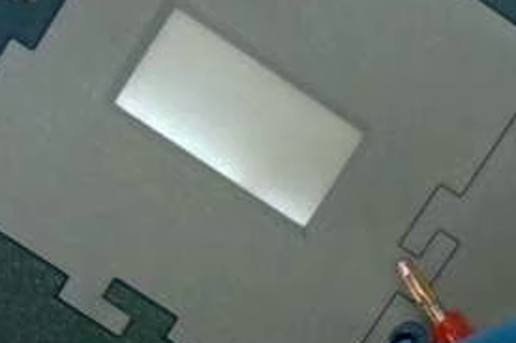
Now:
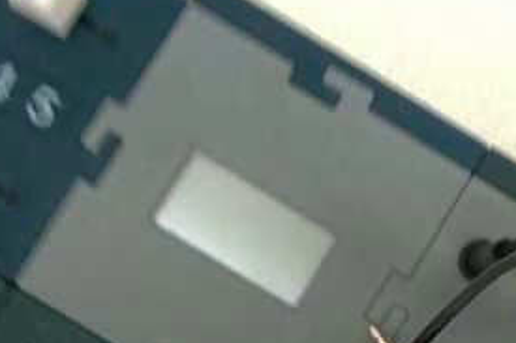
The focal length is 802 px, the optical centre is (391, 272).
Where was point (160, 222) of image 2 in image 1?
[124, 104]
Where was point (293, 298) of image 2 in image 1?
[303, 217]
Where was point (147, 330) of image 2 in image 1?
[104, 253]
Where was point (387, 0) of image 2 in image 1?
out of view
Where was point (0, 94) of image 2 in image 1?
out of view
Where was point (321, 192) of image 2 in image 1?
[346, 71]
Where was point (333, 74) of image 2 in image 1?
out of view
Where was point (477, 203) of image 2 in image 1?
out of view
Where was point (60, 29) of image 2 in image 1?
out of view
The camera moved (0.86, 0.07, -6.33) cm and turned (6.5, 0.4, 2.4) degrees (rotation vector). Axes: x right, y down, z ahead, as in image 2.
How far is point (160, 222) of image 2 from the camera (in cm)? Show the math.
In image 1: (124, 104)
Lens distortion: small
With the camera's turn undone = (124, 104) rotated by (-6.5, -0.4, -2.4) degrees = (117, 208)
Parallax in x = 117 - 160 = -43 px
Pixels from centre = 117 - 391 = -274 px
Depth = (focal length * move right - pixels from centre * move ahead) / parallax = (802 * 0.86 - (-274) * (-6.33)) / (-43) = (689.72 - 1734.42) / (-43) = -1044.7 / (-43) = 24.3 cm
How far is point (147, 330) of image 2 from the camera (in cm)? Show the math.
In image 1: (104, 253)
Lens distortion: small
With the camera's turn undone = (104, 253) rotated by (-6.5, -0.4, -2.4) degrees = (98, 356)
Parallax in x = 98 - 147 = -49 px
Pixels from centre = 98 - 391 = -293 px
Depth = (focal length * move right - pixels from centre * move ahead) / parallax = (802 * 0.86 - (-293) * (-6.33)) / (-49) = (689.72 - 1854.69) / (-49) = -1164.97 / (-49) = 23.8 cm
